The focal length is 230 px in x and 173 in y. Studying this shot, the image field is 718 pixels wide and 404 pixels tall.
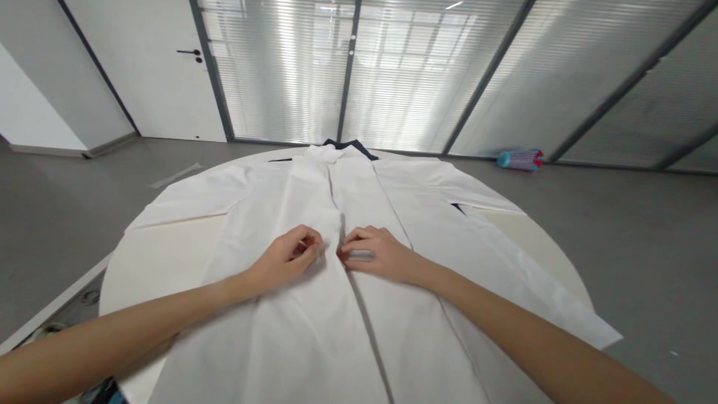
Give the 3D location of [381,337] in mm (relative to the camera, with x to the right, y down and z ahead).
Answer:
(24, 209, 311)

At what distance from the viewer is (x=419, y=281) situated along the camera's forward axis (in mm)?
347

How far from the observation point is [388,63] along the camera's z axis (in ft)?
19.07

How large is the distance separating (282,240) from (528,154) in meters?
2.77

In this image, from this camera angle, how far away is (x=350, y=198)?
515 millimetres

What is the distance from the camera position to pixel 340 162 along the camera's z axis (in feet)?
2.03

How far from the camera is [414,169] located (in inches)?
25.82

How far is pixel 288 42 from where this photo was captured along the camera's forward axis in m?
2.87

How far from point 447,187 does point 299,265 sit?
449 millimetres

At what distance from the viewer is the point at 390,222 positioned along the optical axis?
1.558 feet

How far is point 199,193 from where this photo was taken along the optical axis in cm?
48.2

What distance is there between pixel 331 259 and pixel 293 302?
0.275 ft

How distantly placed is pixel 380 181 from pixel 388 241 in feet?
0.95

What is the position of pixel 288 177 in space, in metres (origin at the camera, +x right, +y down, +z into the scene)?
(-0.173, -0.079, 0.546)

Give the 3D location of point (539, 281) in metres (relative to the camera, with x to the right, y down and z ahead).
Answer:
(0.274, 0.158, 0.425)

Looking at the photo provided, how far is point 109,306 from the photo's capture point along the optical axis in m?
0.29
